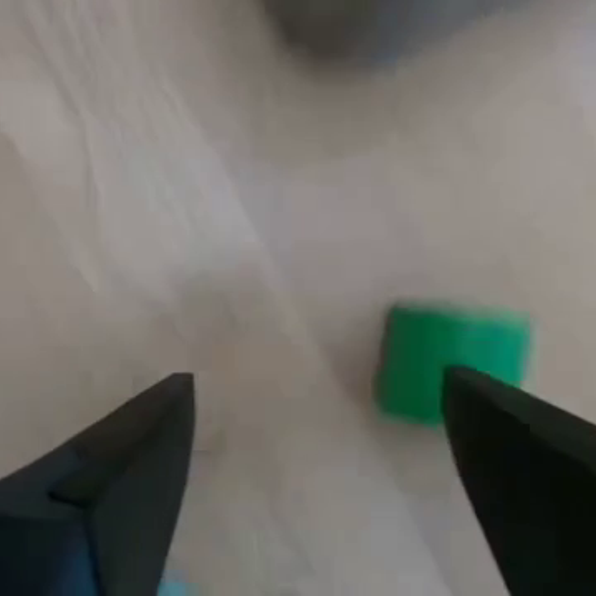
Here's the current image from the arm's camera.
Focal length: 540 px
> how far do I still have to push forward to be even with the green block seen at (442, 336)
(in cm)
3.0
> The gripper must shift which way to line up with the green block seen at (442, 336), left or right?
right
